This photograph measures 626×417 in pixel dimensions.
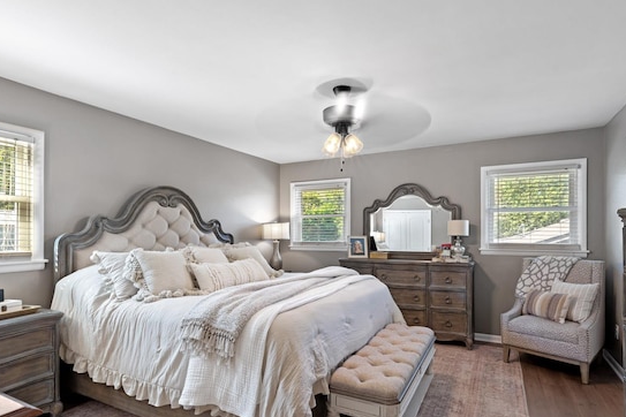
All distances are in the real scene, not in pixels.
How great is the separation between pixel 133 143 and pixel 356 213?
3012 mm

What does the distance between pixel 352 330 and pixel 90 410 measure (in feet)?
6.64

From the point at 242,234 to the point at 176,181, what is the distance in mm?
1285

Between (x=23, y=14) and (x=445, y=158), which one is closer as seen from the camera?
(x=23, y=14)

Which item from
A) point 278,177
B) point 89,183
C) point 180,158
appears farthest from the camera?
point 278,177

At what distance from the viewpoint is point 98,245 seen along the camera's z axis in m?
3.28

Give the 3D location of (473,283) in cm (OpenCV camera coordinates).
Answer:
(196, 92, 452)

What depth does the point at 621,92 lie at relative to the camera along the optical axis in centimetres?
297

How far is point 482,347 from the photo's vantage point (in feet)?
14.0

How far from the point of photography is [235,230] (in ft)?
16.6

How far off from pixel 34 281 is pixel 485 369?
4012 millimetres

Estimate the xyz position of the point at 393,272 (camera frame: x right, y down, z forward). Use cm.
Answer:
(100, 79, 460)

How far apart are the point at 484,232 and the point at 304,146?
2489 millimetres

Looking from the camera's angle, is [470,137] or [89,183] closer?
[89,183]

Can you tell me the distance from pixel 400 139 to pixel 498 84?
1725mm

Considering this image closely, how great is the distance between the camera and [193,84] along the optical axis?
115 inches

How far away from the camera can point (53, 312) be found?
2.65 metres

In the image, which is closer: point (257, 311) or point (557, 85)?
point (257, 311)

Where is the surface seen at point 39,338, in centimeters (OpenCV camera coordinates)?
(-185, 88, 256)

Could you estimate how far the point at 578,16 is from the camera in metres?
1.93

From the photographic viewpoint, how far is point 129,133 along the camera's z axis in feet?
12.3

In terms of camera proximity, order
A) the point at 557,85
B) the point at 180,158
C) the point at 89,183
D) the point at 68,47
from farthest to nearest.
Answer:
the point at 180,158 → the point at 89,183 → the point at 557,85 → the point at 68,47

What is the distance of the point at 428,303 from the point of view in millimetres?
4381
